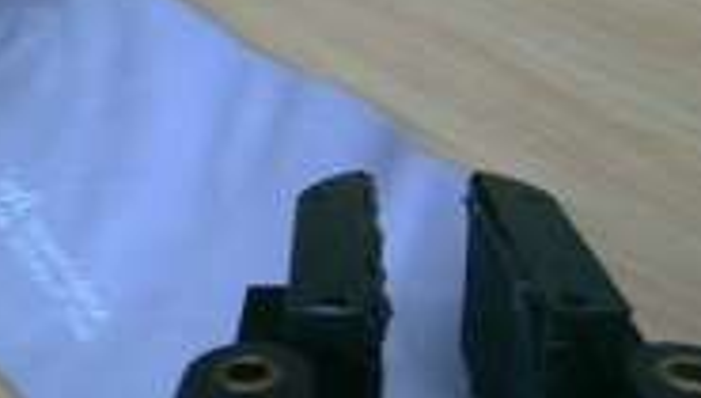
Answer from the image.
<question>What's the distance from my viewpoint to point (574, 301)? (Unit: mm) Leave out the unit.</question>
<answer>77</answer>
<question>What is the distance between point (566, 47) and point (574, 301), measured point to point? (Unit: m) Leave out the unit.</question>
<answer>0.115</answer>
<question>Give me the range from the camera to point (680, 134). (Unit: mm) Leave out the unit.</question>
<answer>166</answer>
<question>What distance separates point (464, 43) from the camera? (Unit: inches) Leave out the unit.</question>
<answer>7.3</answer>
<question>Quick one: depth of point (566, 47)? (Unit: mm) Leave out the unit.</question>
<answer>181</answer>
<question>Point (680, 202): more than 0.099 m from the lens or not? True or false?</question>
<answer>True.</answer>
